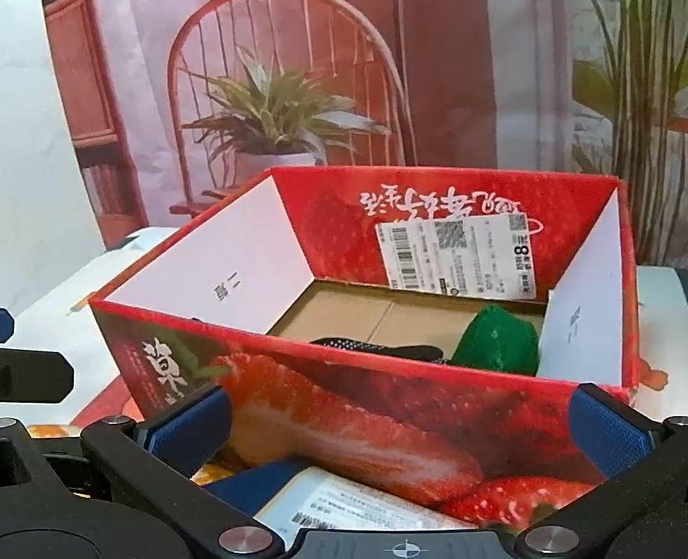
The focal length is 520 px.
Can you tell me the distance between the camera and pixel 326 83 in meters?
0.694

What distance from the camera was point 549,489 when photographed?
0.220 metres

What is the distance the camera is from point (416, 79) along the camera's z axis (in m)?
0.633

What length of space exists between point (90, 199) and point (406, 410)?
1.073 m

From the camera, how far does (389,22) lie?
0.608 metres

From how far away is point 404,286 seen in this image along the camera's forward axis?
1.617 ft

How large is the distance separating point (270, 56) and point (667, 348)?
63.6 cm

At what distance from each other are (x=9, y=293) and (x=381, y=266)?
1181mm

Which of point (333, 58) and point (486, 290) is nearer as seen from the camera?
point (486, 290)

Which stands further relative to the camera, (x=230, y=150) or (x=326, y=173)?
(x=230, y=150)

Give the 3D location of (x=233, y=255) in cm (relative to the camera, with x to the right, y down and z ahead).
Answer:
(-9.5, -2.0, 44.2)

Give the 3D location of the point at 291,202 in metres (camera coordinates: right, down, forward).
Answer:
(-0.051, -0.074, 0.501)

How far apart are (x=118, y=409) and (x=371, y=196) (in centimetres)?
29.8

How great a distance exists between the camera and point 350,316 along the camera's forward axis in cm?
48.6

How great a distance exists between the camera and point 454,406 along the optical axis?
0.707 feet

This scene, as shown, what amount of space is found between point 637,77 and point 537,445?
0.493m

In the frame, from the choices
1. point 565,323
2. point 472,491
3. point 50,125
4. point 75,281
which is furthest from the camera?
point 50,125

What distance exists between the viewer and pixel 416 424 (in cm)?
23.2

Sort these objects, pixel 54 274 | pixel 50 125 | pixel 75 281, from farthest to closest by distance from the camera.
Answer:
pixel 54 274, pixel 50 125, pixel 75 281

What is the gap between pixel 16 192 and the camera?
3.743 ft

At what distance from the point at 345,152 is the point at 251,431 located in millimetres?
521

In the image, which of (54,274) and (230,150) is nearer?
(230,150)

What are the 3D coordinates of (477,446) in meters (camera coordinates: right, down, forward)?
(0.059, 0.076, 0.223)
